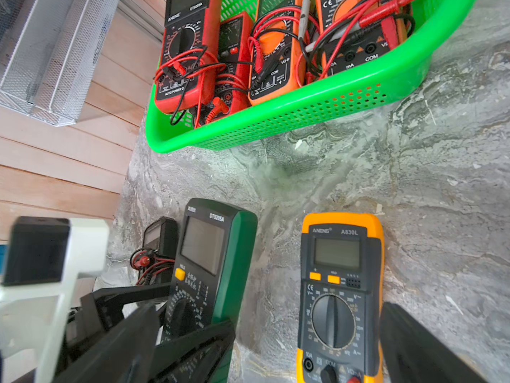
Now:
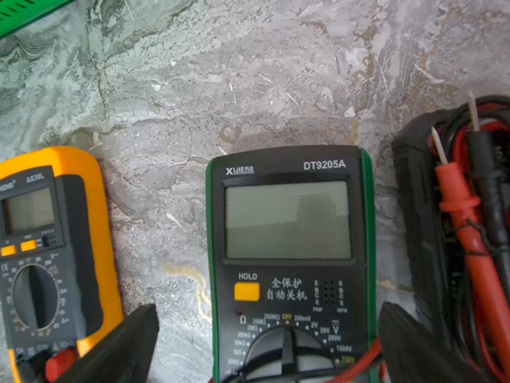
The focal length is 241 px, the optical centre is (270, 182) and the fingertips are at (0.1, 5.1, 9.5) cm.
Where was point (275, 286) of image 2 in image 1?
out of view
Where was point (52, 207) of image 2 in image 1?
[359, 259]
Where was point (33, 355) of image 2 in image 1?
[321, 365]
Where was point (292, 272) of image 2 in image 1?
out of view
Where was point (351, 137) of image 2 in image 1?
out of view
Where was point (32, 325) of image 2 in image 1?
[325, 341]
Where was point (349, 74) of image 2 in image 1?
out of view
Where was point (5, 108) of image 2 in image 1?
[305, 168]
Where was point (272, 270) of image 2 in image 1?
out of view
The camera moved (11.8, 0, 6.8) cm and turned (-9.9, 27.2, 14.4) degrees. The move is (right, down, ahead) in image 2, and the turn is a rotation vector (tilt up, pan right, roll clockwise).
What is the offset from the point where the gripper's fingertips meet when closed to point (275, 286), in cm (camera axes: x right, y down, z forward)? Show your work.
Match in image 1: out of view, so can't triangulate
Depth by eye ≈ 12.0 cm
Right of the camera ≈ 0.2 cm
Down from the camera ≈ 4.9 cm
From the fingertips = (right, down, depth) - fingertips = (0.2, 4.9, 12.0) - (0.1, 5.1, 9.5) = (0.1, -0.2, 2.5) cm
Is that point where the fingertips would close? no
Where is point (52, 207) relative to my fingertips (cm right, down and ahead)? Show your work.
Match in image 1: (359, 259)
Lens distortion: small
Without the rotation = (359, 259) rotated by (9.9, -27.2, -14.4) degrees = (250, 203)
Shift in x = 250 - 52 = 198 px
Pixels from centre = 250 - 270 = -20 px
Depth = (focal length × move right - pixels from centre × move ahead) / shift = (241 × 11.8 - (-20) × 6.8) / 198 = (2843.8 - (-136)) / 198 = 2979.8 / 198 = 15.0 cm
Right of the camera = (x - centre x) × depth / focal length = (52 - 270) × 15.0 / 241 = -13.6 cm
Down from the camera = (y - centre y) × depth / focal length = (207 - 182) × 15.0 / 241 = 1.6 cm
From the fingertips = (right, down, depth) - fingertips = (-13.6, 1.6, 15.0) - (0.1, 5.1, 9.5) = (-13.7, -3.5, 5.5) cm
Is that point where the fingertips would close? no
